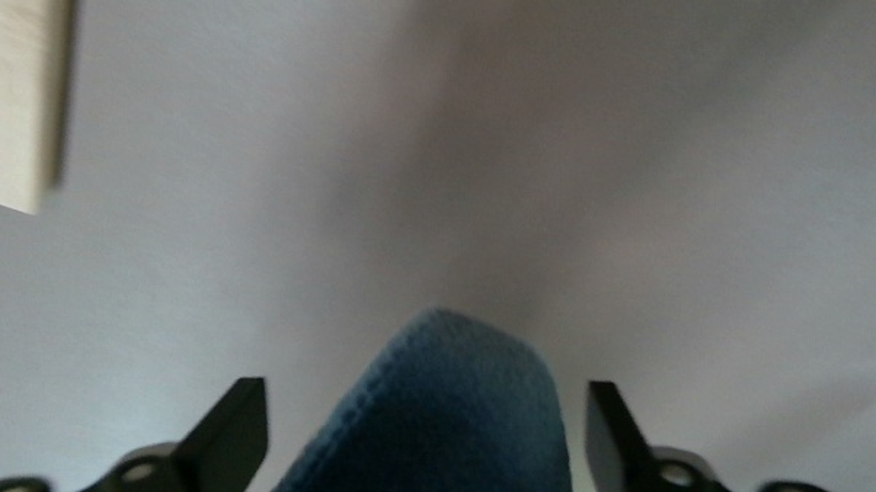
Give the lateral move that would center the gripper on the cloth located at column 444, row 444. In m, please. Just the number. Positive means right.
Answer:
0.004
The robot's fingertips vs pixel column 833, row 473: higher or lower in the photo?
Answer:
higher
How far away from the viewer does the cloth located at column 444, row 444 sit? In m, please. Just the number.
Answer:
0.152
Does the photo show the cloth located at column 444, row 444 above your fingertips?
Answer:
no
